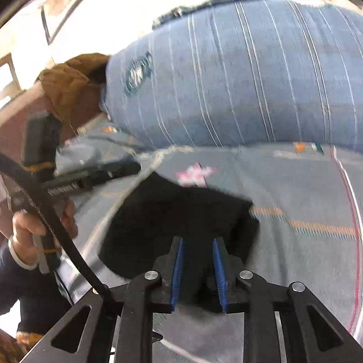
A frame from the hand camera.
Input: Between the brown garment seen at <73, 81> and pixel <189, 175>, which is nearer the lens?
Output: Pixel <189, 175> is closest.
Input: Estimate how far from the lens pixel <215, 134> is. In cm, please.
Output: The depth is 45.9 centimetres.
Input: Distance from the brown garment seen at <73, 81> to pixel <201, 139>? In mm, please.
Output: ~596 millimetres
